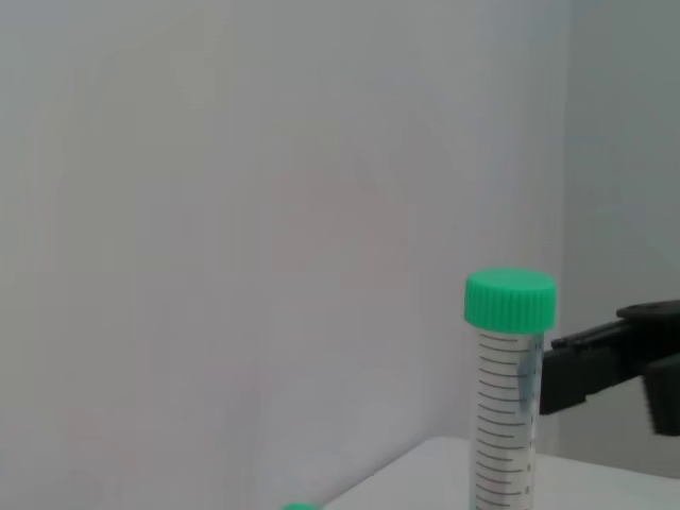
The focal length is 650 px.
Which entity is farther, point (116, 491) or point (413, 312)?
point (413, 312)

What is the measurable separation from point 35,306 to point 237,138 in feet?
0.528

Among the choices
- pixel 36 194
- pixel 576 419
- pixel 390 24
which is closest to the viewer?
pixel 36 194

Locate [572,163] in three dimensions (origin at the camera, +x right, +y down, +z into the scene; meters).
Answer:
(0.279, -0.111, 0.761)

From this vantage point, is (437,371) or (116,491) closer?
(116,491)

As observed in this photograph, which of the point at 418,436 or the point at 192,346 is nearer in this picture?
the point at 192,346

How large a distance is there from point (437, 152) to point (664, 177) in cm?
28.6

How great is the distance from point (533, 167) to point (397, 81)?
260 millimetres

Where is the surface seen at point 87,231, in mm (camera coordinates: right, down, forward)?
(-129, -14, 343)

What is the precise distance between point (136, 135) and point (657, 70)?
58.8 centimetres

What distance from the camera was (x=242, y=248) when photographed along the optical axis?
423mm

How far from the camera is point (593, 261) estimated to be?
2.476 ft

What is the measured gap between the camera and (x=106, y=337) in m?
0.354

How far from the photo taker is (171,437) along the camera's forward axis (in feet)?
1.275

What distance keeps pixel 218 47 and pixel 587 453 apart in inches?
25.44

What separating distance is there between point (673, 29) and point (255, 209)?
1.750ft

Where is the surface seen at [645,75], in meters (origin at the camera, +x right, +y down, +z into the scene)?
(0.340, -0.198, 0.711)

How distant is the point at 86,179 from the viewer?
0.341 metres

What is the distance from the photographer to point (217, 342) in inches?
16.15

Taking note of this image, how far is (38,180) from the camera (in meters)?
0.323

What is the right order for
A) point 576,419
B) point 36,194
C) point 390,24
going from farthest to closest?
1. point 576,419
2. point 390,24
3. point 36,194

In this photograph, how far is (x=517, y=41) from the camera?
0.689 metres

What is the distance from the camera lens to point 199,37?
1.280ft
